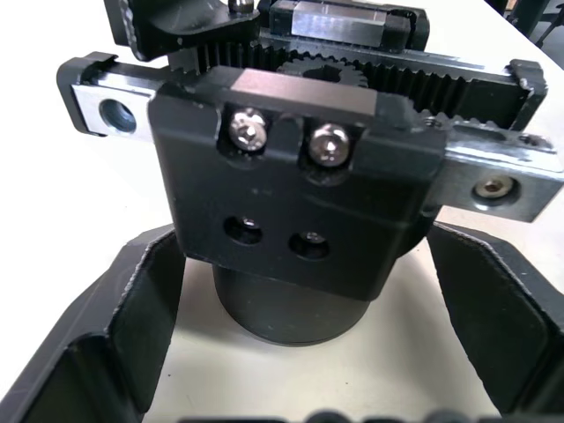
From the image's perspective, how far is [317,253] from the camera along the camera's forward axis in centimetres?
5.5

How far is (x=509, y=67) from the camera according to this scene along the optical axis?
0.065m

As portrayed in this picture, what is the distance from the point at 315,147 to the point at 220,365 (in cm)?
6.2

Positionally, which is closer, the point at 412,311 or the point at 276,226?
the point at 276,226

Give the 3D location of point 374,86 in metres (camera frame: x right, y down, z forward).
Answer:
(0.019, -0.024, 0.069)

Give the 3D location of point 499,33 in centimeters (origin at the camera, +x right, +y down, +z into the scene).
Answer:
(17.3, -13.7, 27.1)

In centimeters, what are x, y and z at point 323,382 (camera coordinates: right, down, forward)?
(1.0, 4.2, 8.2)

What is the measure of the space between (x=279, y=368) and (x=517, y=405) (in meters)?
0.049

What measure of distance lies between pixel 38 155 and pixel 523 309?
15.9cm

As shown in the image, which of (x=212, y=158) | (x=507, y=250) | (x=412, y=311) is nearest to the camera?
(x=212, y=158)

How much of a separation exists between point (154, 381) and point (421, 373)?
6.3cm

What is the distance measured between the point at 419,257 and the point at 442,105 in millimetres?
57

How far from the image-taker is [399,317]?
0.095 meters

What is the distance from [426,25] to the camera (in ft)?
0.230

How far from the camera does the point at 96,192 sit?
121 mm

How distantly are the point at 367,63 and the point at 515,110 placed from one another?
0.094 feet

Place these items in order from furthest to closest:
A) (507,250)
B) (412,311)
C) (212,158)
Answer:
1. (412,311)
2. (507,250)
3. (212,158)

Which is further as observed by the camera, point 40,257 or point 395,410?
point 40,257

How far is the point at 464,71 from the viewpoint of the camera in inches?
2.53

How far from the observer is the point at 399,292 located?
101mm

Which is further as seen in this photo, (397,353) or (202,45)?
(397,353)

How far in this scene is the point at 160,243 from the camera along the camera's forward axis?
76 mm

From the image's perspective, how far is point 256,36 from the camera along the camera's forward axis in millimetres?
70
